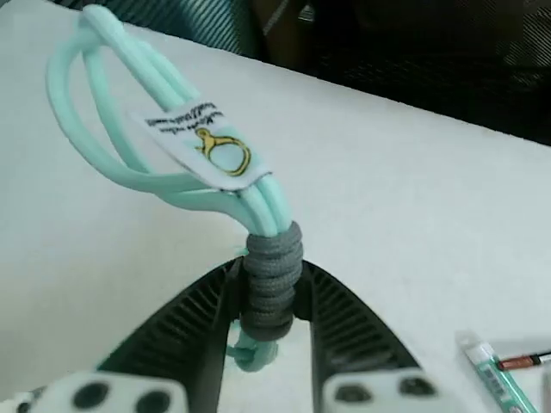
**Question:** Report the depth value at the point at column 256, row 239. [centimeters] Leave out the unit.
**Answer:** 12.3

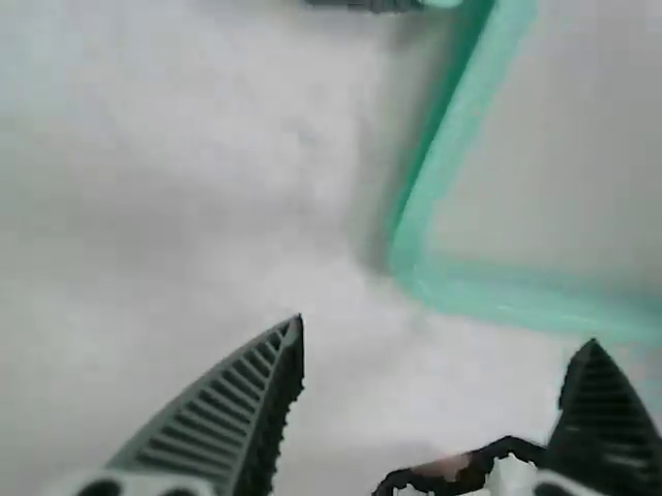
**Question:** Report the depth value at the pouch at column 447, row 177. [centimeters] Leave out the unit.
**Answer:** 17.0

